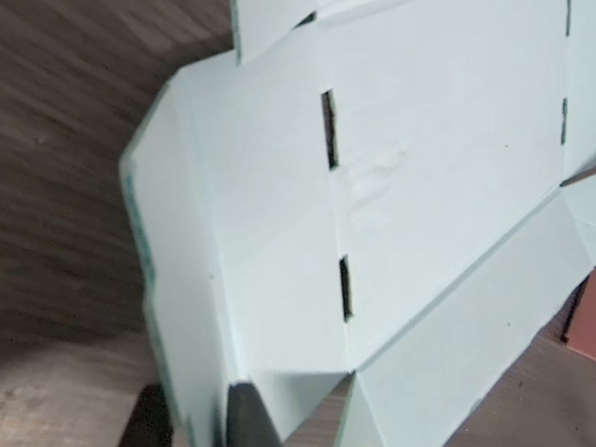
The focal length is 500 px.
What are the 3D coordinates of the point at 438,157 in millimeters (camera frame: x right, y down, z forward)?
(41, -21, 167)

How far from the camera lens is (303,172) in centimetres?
12.4

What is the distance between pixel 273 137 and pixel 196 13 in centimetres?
3.2

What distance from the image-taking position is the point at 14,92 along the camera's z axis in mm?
74

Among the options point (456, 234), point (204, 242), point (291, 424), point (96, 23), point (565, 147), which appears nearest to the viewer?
point (96, 23)

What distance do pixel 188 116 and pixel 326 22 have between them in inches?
1.59

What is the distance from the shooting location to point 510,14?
178 millimetres

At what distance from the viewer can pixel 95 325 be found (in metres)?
0.101

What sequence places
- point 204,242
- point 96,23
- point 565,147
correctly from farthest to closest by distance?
point 565,147 → point 204,242 → point 96,23

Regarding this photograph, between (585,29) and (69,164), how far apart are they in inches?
8.78

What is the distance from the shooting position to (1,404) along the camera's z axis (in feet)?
0.297

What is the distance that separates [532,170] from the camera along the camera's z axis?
22.1cm

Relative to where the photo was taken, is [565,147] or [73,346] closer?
[73,346]

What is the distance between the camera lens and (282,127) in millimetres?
115

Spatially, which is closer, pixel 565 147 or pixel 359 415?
pixel 359 415

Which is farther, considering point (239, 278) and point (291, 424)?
point (291, 424)

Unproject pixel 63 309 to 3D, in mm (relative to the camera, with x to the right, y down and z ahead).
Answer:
(-46, 16, 94)

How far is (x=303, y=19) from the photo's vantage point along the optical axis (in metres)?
0.109

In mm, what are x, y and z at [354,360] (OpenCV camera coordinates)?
(14, 36, 160)

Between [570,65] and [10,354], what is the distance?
22.6 cm

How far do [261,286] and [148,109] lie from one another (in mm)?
50

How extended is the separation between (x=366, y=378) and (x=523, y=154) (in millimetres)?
104

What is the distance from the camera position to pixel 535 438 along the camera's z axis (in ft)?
1.229
